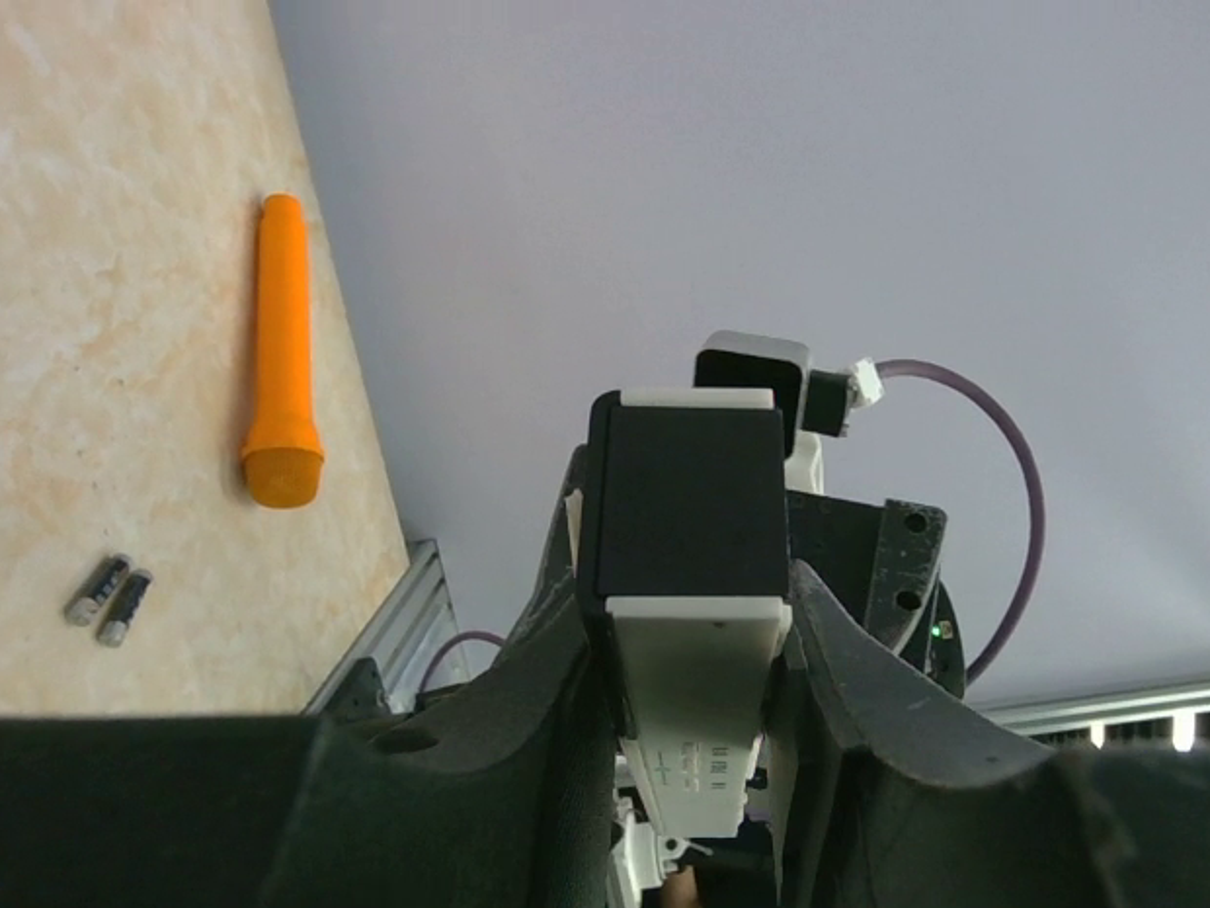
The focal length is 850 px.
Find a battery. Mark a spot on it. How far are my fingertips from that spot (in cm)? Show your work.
Where the fingertips would meet: at (704, 578), depth ≈ 14.9 cm
Battery: at (102, 584), depth ≈ 40.2 cm
Forward = object depth - fingertip depth = 40.2 - 14.9 = 25.3 cm
Right of the fingertips ≈ -29.0 cm
Down from the fingertips ≈ 3.7 cm
Total distance = √(forward² + right² + down²) = √(25.3² + (-29.0)² + 3.7²) = 38.7 cm
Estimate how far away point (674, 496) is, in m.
0.095
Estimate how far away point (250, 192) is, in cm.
60.5
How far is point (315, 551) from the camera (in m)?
0.633
